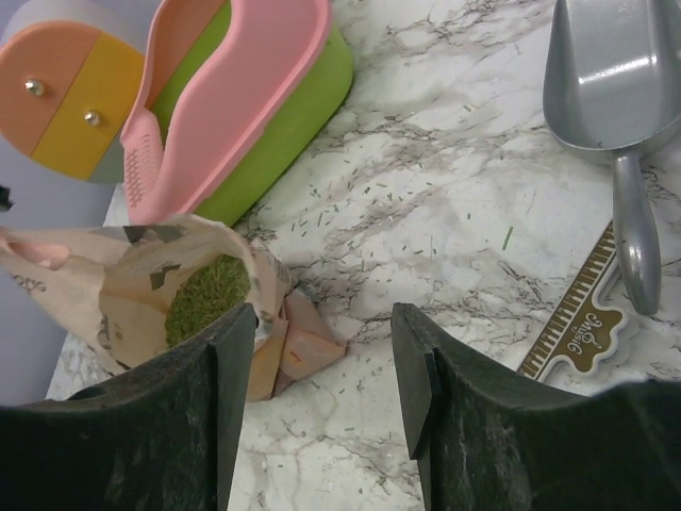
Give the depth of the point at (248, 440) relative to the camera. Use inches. 16 inches
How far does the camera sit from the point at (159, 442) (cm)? 6 centimeters
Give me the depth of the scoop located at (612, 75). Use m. 0.29 meters
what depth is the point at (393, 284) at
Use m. 0.36 meters
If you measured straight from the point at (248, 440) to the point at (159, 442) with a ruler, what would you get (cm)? 39 centimeters
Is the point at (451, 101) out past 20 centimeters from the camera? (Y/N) Y
